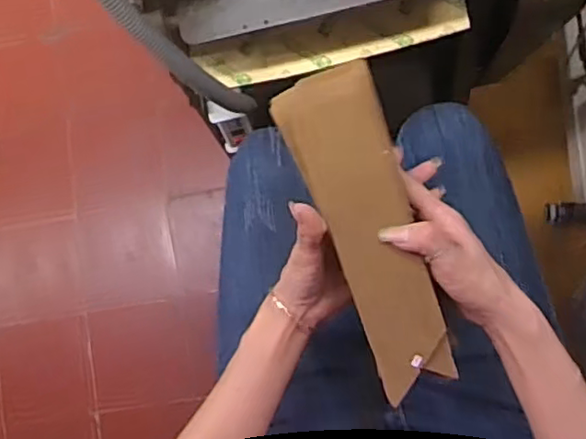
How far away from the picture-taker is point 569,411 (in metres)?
0.454

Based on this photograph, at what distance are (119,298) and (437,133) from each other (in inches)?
31.84

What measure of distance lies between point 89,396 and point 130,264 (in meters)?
0.272

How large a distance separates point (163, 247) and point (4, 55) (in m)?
0.557

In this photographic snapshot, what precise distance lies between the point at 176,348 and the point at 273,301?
31.27 inches

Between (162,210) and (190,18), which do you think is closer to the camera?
(190,18)

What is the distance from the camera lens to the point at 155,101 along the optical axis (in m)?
1.289

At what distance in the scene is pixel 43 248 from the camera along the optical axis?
1283mm

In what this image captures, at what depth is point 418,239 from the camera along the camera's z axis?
1.453ft

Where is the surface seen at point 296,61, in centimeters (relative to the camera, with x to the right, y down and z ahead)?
(0.4, -18.5, 74.6)

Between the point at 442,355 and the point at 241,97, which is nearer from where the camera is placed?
the point at 442,355

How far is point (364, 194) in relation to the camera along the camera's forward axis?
1.487ft

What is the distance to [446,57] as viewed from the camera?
0.958 m

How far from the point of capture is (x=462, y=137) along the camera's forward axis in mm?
677

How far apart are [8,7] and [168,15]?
2.895 ft

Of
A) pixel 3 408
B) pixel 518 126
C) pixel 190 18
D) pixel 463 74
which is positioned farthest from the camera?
pixel 3 408

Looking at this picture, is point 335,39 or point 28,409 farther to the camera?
point 28,409

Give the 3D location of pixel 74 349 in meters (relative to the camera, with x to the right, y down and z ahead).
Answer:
(-0.437, 0.260, 1.266)

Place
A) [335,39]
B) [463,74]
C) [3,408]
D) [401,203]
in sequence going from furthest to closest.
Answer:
[3,408]
[463,74]
[335,39]
[401,203]

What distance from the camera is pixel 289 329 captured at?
0.505 m

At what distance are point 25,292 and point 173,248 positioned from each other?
31.5 centimetres

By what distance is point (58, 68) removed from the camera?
1.343m

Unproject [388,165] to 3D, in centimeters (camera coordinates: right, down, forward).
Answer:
(6.9, -3.9, 45.7)
